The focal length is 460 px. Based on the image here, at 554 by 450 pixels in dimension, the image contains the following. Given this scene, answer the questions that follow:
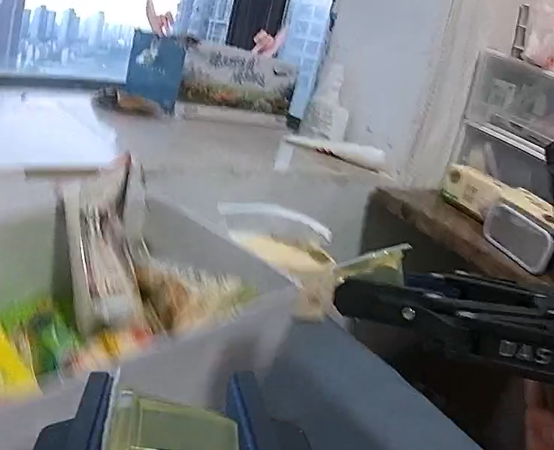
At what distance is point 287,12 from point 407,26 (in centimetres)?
40.1

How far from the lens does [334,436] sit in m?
0.390

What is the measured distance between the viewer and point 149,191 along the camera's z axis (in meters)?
0.539

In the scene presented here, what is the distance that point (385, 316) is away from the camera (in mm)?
208

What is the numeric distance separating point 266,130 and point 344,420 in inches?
26.81

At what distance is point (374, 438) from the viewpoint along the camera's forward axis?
40.1cm

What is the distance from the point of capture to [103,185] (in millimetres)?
365

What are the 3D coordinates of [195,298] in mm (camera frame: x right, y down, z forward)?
(-61, 56, 344)

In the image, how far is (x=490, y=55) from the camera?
918 millimetres

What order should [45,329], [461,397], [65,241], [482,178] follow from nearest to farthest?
[45,329], [65,241], [482,178], [461,397]

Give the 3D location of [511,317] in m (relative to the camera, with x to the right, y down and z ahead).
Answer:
(0.102, 0.036, 0.177)

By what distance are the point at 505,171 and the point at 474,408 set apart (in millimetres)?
746

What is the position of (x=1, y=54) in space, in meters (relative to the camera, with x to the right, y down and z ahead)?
(-0.567, -0.387, 0.820)

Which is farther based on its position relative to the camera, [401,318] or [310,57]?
[310,57]

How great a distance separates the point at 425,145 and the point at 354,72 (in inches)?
8.38

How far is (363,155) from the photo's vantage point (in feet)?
2.952

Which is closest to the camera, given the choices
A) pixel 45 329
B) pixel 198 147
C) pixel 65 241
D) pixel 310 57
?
pixel 45 329

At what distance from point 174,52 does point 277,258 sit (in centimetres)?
53.5

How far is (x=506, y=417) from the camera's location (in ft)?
3.905

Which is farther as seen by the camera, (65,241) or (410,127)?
(410,127)

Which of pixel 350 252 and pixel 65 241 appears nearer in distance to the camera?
pixel 65 241

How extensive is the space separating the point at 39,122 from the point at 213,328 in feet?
1.615

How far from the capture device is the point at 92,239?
1.133 feet
